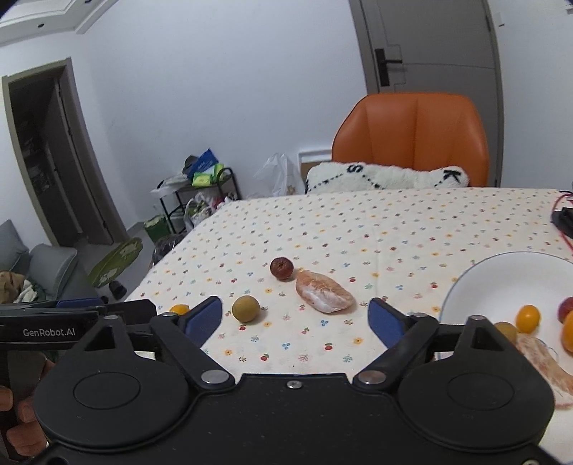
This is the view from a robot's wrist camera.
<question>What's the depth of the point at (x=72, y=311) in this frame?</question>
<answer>11 cm, roughly.</answer>
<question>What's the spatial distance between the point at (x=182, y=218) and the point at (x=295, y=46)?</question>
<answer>I get 167 cm.</answer>
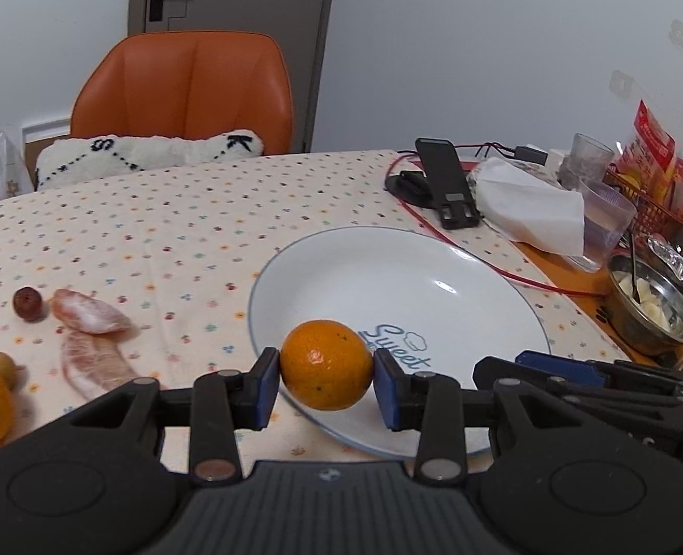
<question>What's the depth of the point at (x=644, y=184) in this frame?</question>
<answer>56 cm, roughly.</answer>
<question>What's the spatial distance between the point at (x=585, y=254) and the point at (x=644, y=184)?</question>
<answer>I get 35 cm.</answer>
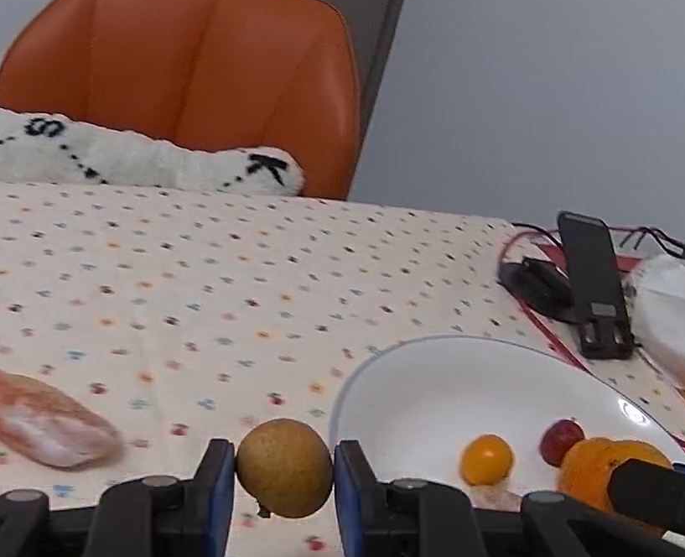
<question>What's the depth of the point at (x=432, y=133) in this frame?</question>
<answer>162 cm, roughly.</answer>
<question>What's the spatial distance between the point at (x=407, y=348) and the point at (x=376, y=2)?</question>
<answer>I get 164 cm.</answer>
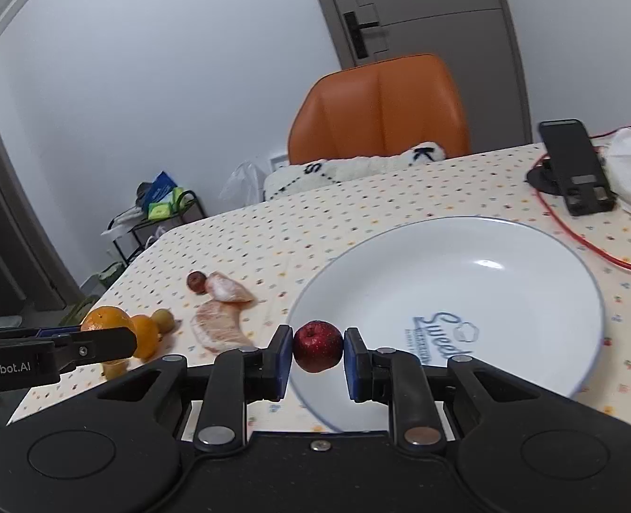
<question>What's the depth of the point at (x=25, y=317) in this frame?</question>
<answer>261 cm, roughly.</answer>
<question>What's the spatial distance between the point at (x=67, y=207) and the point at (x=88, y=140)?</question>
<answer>I get 65 cm.</answer>
